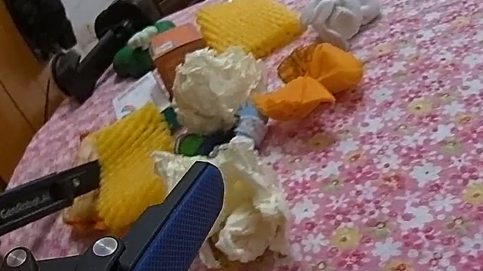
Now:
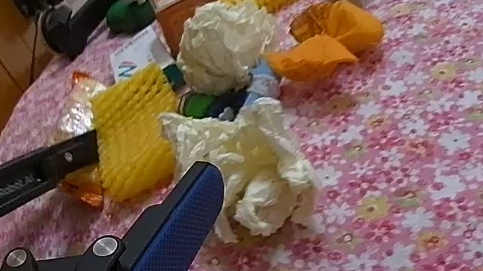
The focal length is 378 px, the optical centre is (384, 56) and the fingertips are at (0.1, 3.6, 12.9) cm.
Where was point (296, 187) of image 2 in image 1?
[269, 218]
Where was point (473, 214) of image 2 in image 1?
[440, 243]
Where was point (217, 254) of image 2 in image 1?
out of view
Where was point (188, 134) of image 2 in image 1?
[177, 170]
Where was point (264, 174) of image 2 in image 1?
[244, 206]
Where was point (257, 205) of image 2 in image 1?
[235, 234]
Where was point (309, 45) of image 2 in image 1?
[290, 87]
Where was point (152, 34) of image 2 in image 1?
[152, 80]
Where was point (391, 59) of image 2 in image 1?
[371, 97]
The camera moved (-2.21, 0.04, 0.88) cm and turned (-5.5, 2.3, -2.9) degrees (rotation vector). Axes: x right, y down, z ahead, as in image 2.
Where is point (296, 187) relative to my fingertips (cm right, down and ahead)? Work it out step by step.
Same point in image 1: (269, 218)
Lens distortion: too large to triangulate
Estimated depth ≈ 13.0 cm
Right of the camera ≈ -3.2 cm
Down from the camera ≈ 4.8 cm
From the fingertips = (right, down, depth) − fingertips = (-3.2, 4.8, 13.0) − (0.1, 3.6, 12.9) = (-3.3, 1.2, 0.1) cm
If I closed now, would that point be between the fingertips? maybe
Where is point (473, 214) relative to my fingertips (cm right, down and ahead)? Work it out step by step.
Same point in image 1: (440, 243)
Lens distortion: large, but it mostly cancels out here
With the camera's turn undone = (440, 243) rotated by (5.5, -2.3, 2.9) degrees = (414, 201)
Disparity in x = 414 − 473 = -59 px
Pixels from centre = 414 − 384 = 30 px
Depth = (focal length × move right − pixels from centre × move ahead) ÷ disparity = (378 × (-2.21) − 30 × 0.88) ÷ (-59) = (-835.38 − 26.4) ÷ (-59) = -861.78 ÷ (-59) = 14.6 cm
Right of the camera ≈ 3.7 cm
Down from the camera ≈ 6.7 cm
From the fingertips = (right, down, depth) − fingertips = (3.7, 6.7, 14.6) − (0.1, 3.6, 12.9) = (3.6, 3.1, 1.7) cm
If I closed now, would that point be between the fingertips? no
